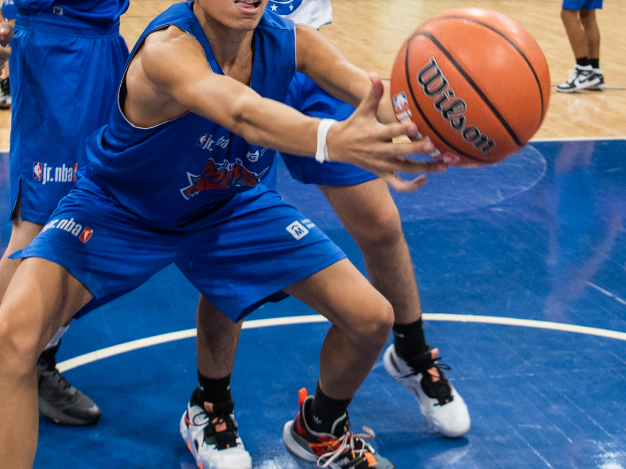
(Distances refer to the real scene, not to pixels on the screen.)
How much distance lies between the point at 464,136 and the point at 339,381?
1.21 m

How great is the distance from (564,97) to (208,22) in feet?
20.8

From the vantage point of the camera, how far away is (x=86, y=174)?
3.04 m

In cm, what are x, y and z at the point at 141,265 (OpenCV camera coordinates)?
(-39, 7, 293)

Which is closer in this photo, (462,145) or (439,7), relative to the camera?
(462,145)

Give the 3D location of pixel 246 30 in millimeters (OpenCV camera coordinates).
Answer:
(-149, -459, 2841)

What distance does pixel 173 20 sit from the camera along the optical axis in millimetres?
2723

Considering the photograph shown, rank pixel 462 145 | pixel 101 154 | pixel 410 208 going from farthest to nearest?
pixel 410 208, pixel 101 154, pixel 462 145

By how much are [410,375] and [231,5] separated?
1.43 metres

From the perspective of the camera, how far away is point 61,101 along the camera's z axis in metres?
3.41

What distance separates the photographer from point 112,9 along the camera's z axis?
3509mm

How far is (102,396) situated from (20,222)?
716mm

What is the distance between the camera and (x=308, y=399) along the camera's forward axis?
344 centimetres

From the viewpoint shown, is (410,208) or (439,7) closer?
(410,208)

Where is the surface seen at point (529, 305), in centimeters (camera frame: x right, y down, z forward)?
(79, 26, 461)

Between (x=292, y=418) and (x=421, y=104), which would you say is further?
(x=292, y=418)

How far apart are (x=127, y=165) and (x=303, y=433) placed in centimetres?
98

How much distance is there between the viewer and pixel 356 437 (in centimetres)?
336

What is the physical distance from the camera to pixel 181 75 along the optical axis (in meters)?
2.56

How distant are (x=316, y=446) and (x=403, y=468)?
9.8 inches

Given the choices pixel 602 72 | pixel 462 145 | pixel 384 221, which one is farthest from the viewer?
pixel 602 72

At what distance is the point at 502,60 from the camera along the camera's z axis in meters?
2.28

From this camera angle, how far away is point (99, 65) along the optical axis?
11.3 feet
